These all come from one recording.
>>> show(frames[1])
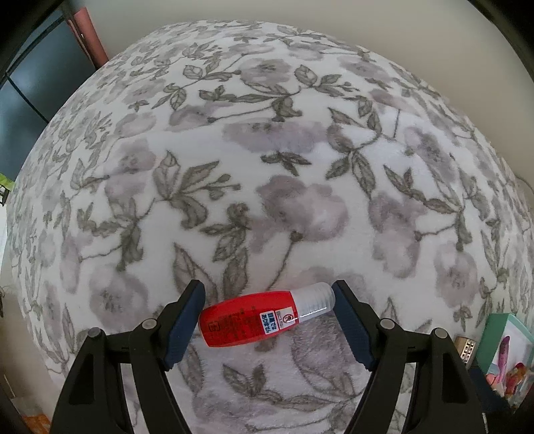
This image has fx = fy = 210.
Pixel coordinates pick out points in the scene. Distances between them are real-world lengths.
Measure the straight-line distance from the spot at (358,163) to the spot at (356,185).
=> My estimate is 0.8in.
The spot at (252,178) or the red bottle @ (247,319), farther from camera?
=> The spot at (252,178) lies farther out.
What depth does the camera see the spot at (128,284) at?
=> That's 5.1in.
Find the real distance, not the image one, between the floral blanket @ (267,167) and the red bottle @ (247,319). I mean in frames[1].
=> 4.2in
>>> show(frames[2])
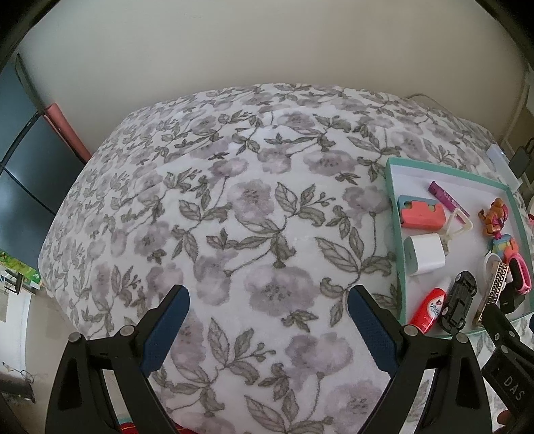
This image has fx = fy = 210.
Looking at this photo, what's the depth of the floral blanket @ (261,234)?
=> Maybe 10.0in.
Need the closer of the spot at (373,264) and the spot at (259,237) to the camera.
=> The spot at (373,264) is nearer.
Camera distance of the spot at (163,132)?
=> It's roughly 18.2in from the lens.
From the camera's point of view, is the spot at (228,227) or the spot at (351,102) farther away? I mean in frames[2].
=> That's the spot at (351,102).
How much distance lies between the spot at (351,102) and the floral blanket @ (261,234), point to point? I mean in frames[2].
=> Just about 14.0in.
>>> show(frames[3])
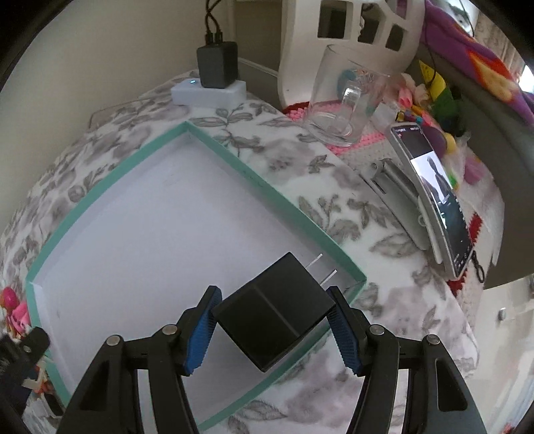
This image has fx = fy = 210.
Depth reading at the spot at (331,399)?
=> I'd estimate 4.5in.
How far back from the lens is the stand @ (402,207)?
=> It's roughly 7.3in from the lens.
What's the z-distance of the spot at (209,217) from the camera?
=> Its depth is about 6.7in.
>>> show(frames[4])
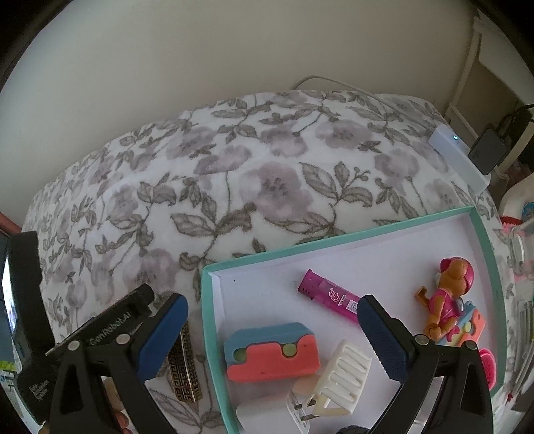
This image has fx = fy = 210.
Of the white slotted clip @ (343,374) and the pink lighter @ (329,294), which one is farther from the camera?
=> The pink lighter is further away.
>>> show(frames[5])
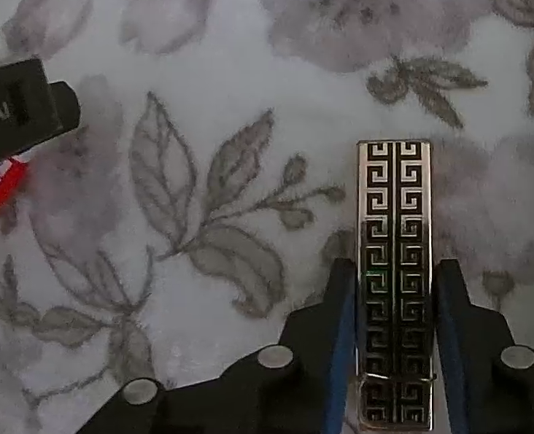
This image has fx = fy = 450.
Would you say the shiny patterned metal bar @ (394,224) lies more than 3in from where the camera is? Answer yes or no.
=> Yes
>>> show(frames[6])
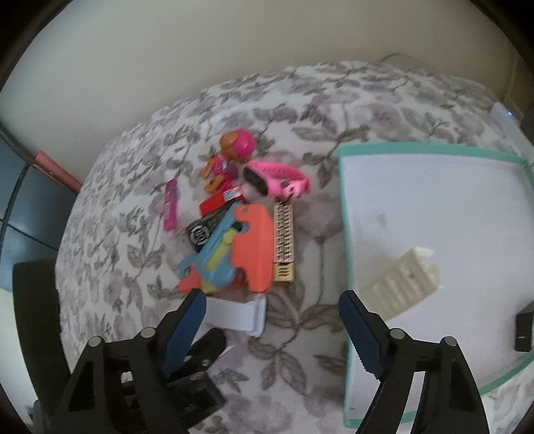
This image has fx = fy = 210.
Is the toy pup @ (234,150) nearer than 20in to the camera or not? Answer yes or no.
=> Yes
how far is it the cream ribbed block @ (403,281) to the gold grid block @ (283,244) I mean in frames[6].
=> I'd say 3.8in.
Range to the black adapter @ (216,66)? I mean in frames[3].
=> I'd say 7.5in.
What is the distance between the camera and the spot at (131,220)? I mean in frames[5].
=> I'd estimate 6.2in.
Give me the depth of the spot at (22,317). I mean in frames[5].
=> About 6.9in from the camera.
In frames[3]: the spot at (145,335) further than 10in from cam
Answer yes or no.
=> No
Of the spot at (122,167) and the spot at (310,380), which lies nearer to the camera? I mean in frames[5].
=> I'd say the spot at (310,380).
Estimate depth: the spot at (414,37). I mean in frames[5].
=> Roughly 5.2in from the viewpoint.
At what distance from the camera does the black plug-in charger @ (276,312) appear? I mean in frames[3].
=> Somewhere near 3.5in.
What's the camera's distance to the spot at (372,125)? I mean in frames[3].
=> I'd estimate 10.5in.
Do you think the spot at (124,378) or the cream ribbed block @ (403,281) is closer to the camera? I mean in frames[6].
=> I'd say the cream ribbed block @ (403,281).
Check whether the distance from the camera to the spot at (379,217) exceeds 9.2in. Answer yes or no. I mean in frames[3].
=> No
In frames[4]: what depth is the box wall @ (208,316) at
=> That's 5.7in.
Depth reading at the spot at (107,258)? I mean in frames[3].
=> Depth: 6.0in.
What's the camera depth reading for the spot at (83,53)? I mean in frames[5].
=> The depth is 7.0in.
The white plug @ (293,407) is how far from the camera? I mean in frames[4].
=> I'd say 4.2in.
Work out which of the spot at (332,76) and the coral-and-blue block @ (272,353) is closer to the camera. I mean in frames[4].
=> The coral-and-blue block @ (272,353) is closer to the camera.
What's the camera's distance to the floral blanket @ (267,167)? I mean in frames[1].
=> Maybe 5.9in.
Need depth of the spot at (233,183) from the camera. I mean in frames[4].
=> Roughly 8.5in from the viewpoint.
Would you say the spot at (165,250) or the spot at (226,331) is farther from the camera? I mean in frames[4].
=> The more distant is the spot at (165,250).
